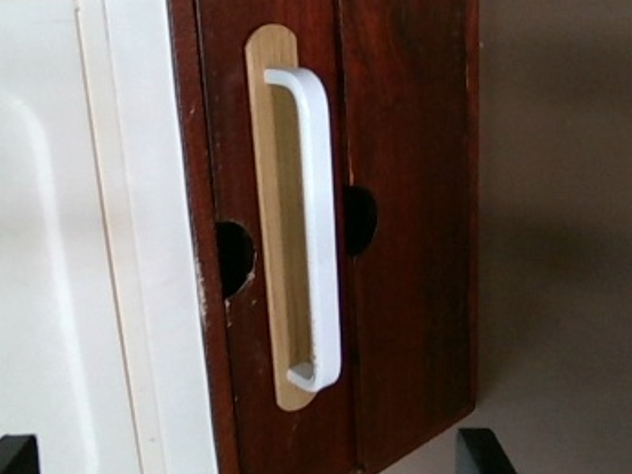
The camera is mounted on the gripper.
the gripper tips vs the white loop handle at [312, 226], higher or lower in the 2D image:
Lower.
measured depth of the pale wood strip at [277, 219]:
35.3 cm.
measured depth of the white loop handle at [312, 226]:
33.3 cm.
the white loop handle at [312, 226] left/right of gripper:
Right.
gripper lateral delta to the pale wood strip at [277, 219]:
0.4 cm right.
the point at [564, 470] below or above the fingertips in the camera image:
Below.
